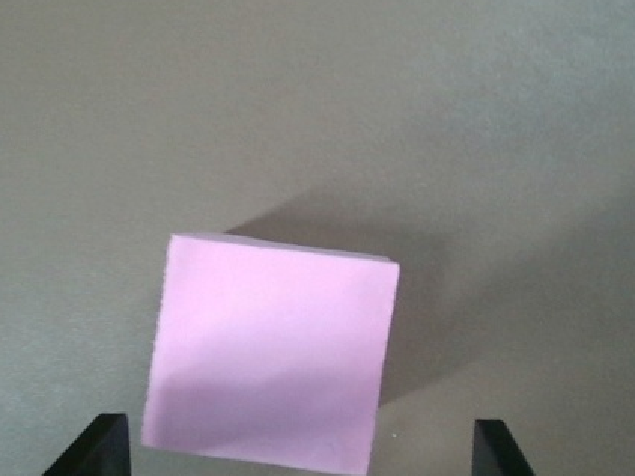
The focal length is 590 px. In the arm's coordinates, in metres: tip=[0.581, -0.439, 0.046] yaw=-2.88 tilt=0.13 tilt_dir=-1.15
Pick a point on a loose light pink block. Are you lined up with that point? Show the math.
Loose light pink block: at (270, 354)
Spot straight below the gripper: (302, 448)
Offset right in the picture ~ -0.008 m
Offset up in the picture ~ 0.027 m
Picture right, in the arm's axes = (cos(yaw), sin(yaw)) = (cos(-2.88), sin(-2.88)) = (-0.966, -0.259)
Picture up, in the arm's axes = (-sin(yaw), cos(yaw)) = (0.259, -0.966)
Move = offset right * picture right + offset up * picture up = -0.008 * (-0.966, -0.259) + 0.027 * (0.259, -0.966) = (0.015, -0.024) m
New position = tip + move = (0.581, -0.439) + (0.015, -0.024) = (0.596, -0.463) m
Distance to move = sqrt(0.015**2 + (-0.024)**2) = 0.028 m
Lined up (within 0.02 m)? 0.028 >= 0.02, so no
